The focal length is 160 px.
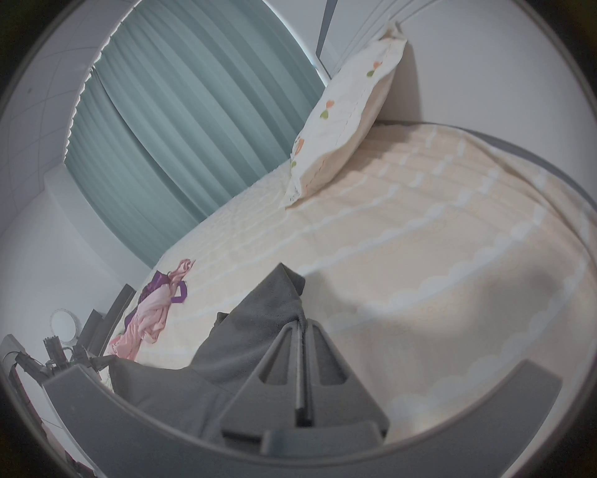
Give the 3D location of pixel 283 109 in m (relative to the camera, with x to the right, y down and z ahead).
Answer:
(-0.104, -0.939, 0.979)

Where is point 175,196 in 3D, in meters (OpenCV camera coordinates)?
(-1.204, -0.412, 1.321)

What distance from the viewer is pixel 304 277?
0.188 metres

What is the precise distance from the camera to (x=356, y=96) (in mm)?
230

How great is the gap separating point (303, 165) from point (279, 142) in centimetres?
99.5

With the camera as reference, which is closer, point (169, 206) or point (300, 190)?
point (300, 190)

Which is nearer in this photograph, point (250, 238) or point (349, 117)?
point (349, 117)

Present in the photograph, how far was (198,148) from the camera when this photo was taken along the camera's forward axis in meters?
1.097

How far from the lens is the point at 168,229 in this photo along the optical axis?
1.523 meters

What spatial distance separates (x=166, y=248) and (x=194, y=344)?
2.120 metres

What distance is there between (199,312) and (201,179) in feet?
4.467

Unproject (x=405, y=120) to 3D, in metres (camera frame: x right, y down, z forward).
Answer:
(0.279, -0.306, 0.308)

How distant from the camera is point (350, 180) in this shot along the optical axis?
0.295 meters

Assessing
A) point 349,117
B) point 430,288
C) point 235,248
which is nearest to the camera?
point 430,288

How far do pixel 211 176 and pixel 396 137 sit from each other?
1.379 metres

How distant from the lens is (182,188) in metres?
1.282

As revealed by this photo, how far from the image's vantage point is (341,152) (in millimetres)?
286

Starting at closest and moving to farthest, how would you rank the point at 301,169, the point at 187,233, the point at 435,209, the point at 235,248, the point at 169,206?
1. the point at 435,209
2. the point at 301,169
3. the point at 235,248
4. the point at 169,206
5. the point at 187,233

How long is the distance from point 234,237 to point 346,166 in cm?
33.6

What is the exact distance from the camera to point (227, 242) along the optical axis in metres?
0.431

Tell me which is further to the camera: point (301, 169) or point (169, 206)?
point (169, 206)

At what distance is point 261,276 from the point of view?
23.4cm

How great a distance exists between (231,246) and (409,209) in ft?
1.248
